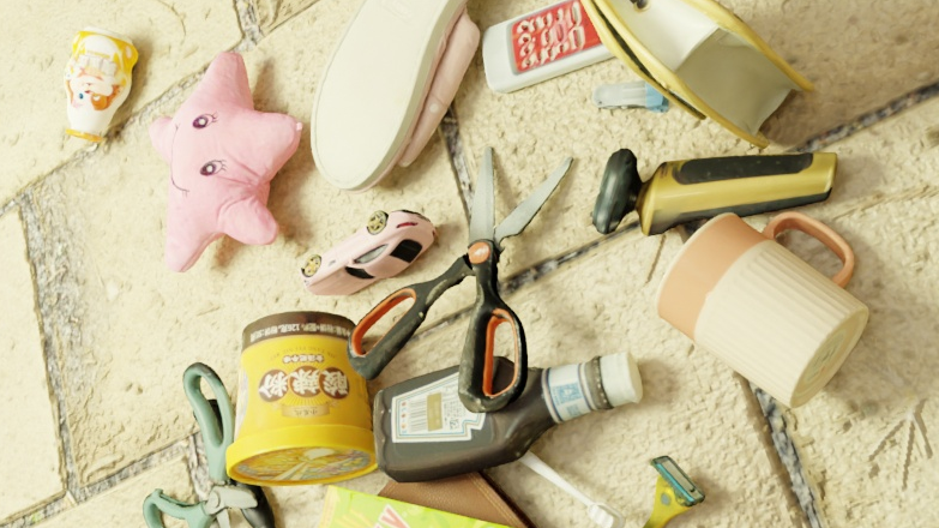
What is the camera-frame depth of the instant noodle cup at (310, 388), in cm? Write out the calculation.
Opposite edges: (301, 311), (301, 484)
Physical size across the view ≈ 13.6 cm
Apparent size = 484 − 311 = 173 px
Focal length ≈ 1100 px
Depth = focal length × physical size / apparent size = 1100 × 13.6 / 173 = 86.5 cm
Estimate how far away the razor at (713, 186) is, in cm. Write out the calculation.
Opposite edges: (598, 191), (828, 194)
Physical size across the view ≈ 15.5 cm
Apparent size = √((828 − 598)² + (194 − 191)²) = 230 px
Depth = focal length × physical size / apparent size = 1100 × 15.5 / 230 = 74.1 cm
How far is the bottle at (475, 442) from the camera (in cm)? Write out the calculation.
Opposite edges: (374, 438), (642, 383)
Physical size across the view ≈ 19.6 cm
Apparent size = √((642 − 374)² + (438 − 383)²) = 274 px
Depth = focal length × physical size / apparent size = 1100 × 19.6 / 274 = 78.7 cm
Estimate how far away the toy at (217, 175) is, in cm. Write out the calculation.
Opposite edges: (233, 52), (174, 271)
Physical size across the view ≈ 20.0 cm
Apparent size = √((233 − 174)² + (271 − 52)²) = 227 px
Depth = focal length × physical size / apparent size = 1100 × 20.0 / 227 = 96.9 cm
